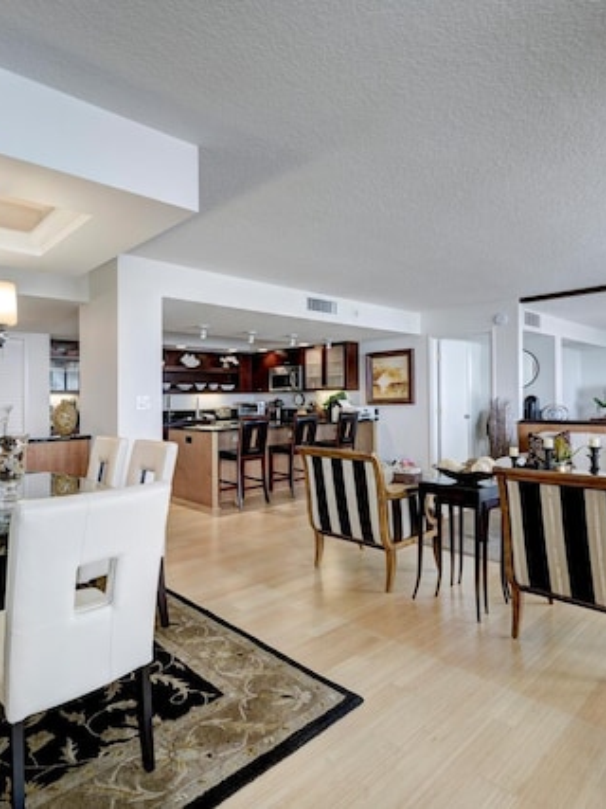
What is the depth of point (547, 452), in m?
3.662
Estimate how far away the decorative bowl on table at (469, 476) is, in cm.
301.0
